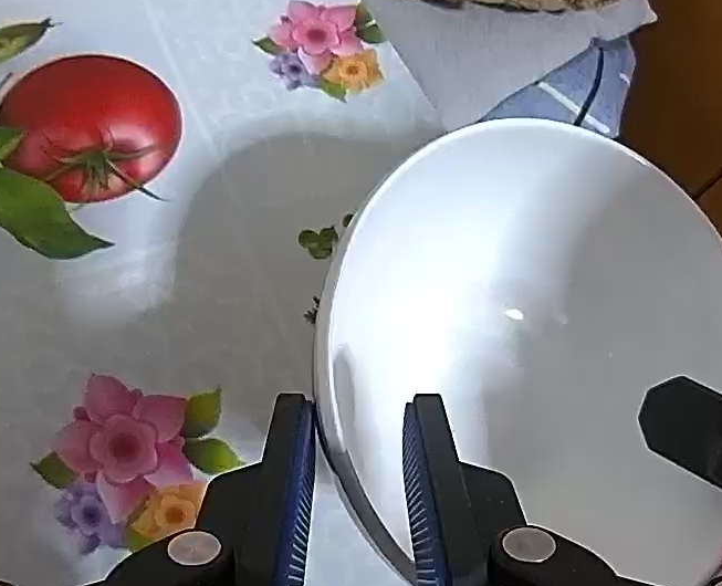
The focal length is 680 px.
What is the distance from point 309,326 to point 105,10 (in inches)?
6.12

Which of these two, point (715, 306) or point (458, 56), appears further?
point (458, 56)

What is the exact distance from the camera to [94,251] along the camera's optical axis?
0.204m

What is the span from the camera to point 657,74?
2.788ft

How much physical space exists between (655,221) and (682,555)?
8.3cm

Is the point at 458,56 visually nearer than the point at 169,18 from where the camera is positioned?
No

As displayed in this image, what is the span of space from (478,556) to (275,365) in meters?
0.136

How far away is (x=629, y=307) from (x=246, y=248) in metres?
0.122

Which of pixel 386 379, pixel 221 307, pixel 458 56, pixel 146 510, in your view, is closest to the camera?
pixel 386 379

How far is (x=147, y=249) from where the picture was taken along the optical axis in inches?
8.30

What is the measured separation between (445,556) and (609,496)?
0.316 feet

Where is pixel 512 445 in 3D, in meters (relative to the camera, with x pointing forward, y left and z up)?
(0.173, -0.040, -0.040)

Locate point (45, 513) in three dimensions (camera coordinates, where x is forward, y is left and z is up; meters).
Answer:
(0.167, 0.086, -0.062)

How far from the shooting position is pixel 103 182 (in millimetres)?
215

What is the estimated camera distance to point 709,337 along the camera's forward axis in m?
0.158

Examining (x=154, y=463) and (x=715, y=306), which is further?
(x=154, y=463)

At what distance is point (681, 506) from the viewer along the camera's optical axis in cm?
14.5

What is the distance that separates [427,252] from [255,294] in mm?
75

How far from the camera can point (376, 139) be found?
0.258 metres

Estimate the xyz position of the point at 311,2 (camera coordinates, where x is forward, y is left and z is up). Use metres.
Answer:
(0.280, 0.022, 0.127)

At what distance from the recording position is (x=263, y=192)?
0.765ft

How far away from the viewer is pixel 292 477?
0.097 metres

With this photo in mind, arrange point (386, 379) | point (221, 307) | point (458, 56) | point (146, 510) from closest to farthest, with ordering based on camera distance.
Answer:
point (386, 379) < point (146, 510) < point (221, 307) < point (458, 56)
